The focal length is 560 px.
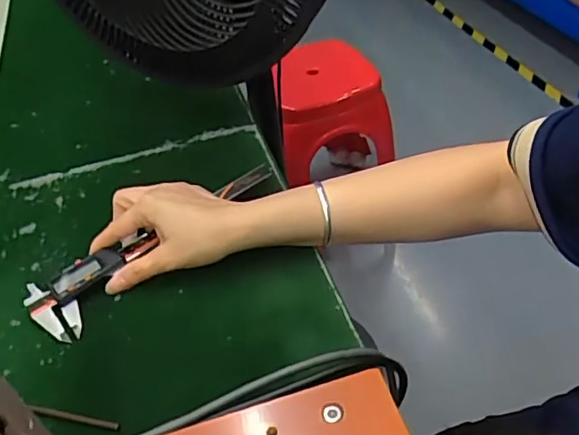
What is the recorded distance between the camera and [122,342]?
1.415ft

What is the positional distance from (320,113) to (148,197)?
78.6 cm

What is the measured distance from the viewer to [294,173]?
1280 mm

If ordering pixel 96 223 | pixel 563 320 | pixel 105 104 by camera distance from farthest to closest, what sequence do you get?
pixel 563 320
pixel 105 104
pixel 96 223

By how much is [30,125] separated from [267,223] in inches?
15.43

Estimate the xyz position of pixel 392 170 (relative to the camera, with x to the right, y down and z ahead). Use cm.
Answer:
(8.3, -3.8, 44.2)

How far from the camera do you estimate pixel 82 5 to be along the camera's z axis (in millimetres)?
576

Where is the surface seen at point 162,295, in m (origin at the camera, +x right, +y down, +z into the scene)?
(-0.104, 0.064, 0.460)

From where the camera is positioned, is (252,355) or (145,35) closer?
(252,355)

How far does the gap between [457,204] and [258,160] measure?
9.28 inches

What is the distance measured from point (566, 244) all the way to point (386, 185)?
13.5cm

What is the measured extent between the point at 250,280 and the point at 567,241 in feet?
0.772

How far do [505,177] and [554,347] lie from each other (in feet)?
1.773

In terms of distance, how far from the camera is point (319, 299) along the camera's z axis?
43.2 cm

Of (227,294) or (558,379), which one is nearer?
(227,294)

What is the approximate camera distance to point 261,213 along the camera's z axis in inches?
17.46

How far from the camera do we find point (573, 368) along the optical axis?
82.8 cm

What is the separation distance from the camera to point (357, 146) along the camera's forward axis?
5.386ft

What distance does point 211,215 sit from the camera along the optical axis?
441 mm

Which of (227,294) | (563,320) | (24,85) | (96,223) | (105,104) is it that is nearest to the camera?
(227,294)

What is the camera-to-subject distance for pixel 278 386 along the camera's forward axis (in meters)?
0.369

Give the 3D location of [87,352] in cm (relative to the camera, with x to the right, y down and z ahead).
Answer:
(-15.2, 10.2, 42.4)

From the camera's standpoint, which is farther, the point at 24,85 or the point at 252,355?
the point at 24,85
